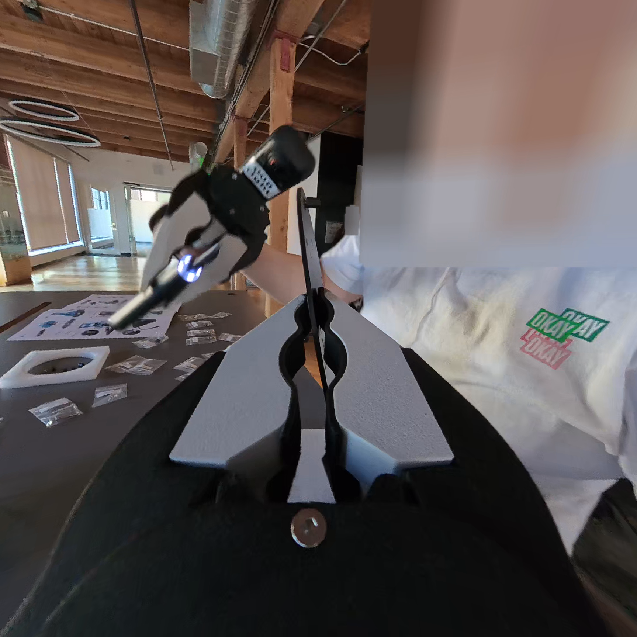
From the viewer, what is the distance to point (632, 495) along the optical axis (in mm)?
516

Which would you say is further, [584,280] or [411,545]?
[584,280]

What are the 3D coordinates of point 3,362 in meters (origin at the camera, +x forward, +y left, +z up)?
(0.520, 0.553, -0.077)

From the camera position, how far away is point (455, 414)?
74mm

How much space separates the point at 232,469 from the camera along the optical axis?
0.063m

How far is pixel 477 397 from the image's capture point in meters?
0.311

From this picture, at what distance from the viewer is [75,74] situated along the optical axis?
4.617 m

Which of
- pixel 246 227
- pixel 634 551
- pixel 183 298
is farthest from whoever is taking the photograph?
pixel 634 551

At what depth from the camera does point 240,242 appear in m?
0.295

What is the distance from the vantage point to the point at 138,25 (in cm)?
251.7

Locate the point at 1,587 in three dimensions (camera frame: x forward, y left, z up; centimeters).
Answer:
(21.0, 22.6, -19.2)

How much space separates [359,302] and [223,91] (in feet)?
13.654

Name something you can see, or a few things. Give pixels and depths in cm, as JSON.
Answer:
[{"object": "white shirt", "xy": [500, 369], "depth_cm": 29.4}, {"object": "thin black flat plate", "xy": [308, 242], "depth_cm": 13.6}, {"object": "printed sheet", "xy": [79, 322], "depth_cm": 71.8}, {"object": "screwdriver", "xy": [155, 296], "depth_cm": 22.2}, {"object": "dark table", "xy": [40, 464], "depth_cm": 31.6}]

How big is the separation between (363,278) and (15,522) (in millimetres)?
454

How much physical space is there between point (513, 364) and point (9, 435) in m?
0.569

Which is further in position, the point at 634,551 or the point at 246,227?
the point at 634,551

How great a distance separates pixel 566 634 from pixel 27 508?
398mm

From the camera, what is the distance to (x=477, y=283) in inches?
12.85
